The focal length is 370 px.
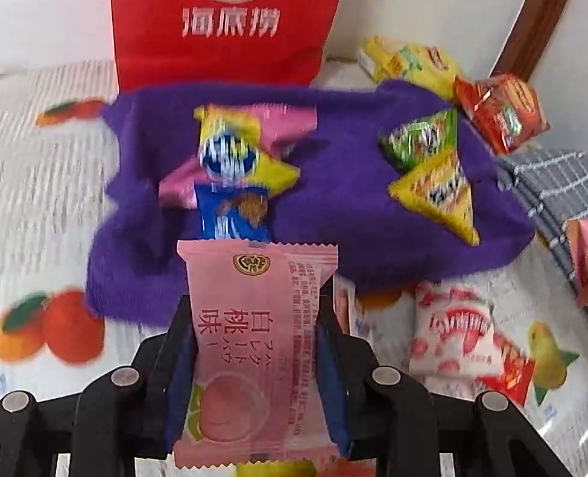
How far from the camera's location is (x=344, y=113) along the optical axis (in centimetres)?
36.6

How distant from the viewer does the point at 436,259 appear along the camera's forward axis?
248mm

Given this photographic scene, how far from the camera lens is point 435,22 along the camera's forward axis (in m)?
0.499

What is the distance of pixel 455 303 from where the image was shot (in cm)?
24.2

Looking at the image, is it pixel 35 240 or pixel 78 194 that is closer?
pixel 35 240

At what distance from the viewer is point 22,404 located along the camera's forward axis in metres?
0.061

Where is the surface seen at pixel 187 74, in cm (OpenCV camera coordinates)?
(-10.5, -16.5, 33.7)

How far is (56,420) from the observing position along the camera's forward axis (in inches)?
2.53

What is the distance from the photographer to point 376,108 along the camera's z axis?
14.83 inches

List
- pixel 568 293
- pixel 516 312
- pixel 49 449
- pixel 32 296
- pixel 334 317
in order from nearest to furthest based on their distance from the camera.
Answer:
pixel 49 449 < pixel 334 317 < pixel 32 296 < pixel 516 312 < pixel 568 293

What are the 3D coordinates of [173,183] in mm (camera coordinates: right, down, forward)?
(-85, -39, 254)

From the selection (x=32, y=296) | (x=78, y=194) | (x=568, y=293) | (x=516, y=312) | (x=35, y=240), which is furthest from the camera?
(x=568, y=293)

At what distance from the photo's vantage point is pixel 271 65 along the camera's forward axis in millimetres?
359

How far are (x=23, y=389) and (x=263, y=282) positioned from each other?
0.567 ft

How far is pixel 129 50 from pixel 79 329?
0.258 m

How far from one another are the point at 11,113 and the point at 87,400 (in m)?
0.379

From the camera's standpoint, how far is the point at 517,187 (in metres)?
0.367

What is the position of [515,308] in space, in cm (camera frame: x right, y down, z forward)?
(19.5, 6.4, 28.0)

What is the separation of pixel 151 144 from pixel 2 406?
9.76 inches

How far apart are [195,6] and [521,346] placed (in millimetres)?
405

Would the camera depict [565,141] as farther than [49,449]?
Yes

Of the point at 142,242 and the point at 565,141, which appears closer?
the point at 142,242

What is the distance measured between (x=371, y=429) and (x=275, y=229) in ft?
0.675
